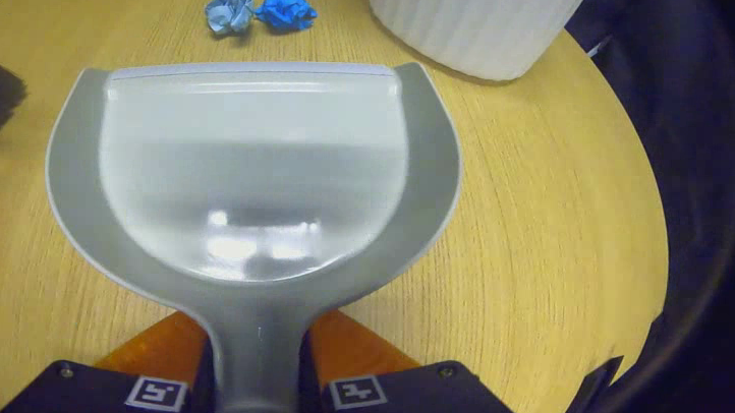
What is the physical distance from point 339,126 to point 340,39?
5.43 inches

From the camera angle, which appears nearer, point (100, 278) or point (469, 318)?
point (100, 278)

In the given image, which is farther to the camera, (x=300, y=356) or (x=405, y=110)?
(x=405, y=110)

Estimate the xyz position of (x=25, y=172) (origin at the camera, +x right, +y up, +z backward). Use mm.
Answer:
(-229, 16, -130)

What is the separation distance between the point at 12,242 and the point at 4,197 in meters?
0.042

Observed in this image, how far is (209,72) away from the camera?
158mm

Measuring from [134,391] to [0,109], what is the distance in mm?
302

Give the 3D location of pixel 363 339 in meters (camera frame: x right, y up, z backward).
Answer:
(0.002, -0.057, -0.116)

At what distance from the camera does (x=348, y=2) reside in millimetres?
288

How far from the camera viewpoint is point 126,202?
0.140 meters

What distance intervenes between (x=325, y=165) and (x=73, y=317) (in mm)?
180

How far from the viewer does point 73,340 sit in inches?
4.44

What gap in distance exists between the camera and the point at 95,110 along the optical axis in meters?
0.131

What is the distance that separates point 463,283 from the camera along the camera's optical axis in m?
0.199

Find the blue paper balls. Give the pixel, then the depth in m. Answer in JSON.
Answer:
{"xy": [289, 9], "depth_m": 0.221}

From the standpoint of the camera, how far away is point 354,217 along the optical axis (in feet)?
0.589

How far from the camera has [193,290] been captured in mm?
128

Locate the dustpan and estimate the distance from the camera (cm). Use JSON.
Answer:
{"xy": [251, 168], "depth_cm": 16.8}
